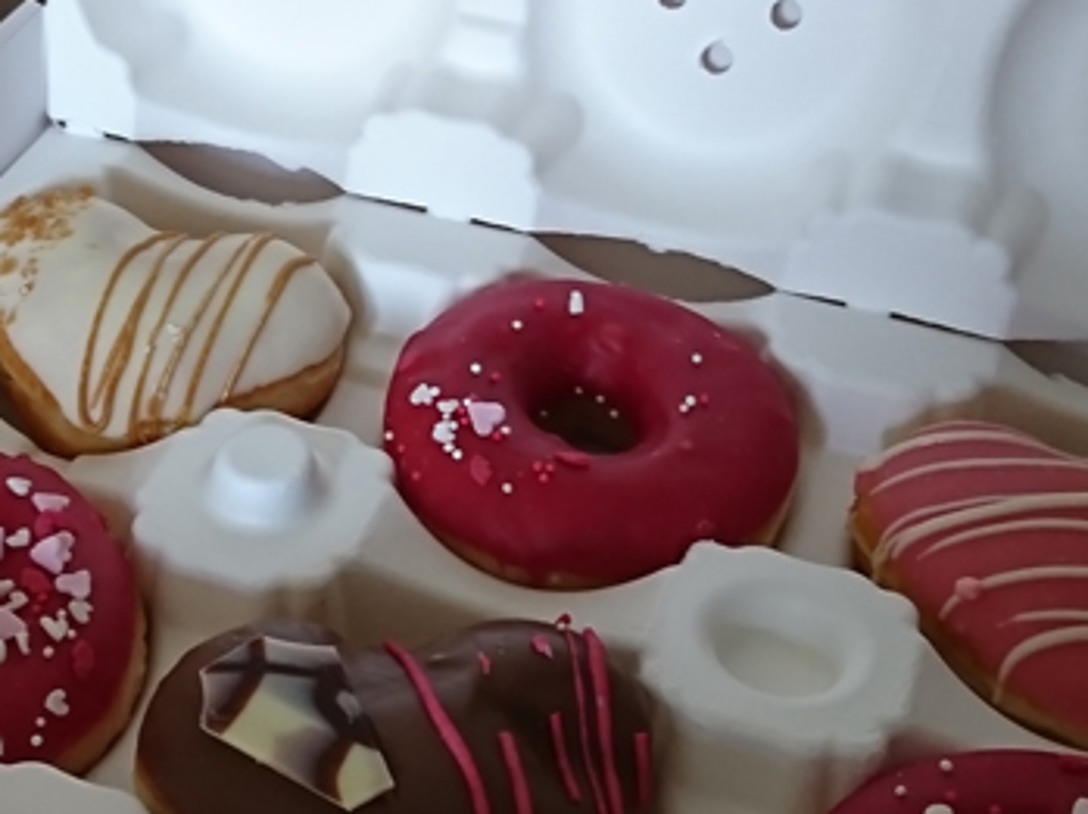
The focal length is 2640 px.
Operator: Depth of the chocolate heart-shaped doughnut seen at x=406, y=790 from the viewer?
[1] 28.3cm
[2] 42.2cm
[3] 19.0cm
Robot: 2
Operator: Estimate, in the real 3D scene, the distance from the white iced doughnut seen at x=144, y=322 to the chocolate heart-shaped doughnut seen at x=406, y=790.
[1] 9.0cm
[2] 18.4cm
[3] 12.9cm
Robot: 3
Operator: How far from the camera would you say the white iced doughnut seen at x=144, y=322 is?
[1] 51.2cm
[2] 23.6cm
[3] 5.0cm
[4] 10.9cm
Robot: 1
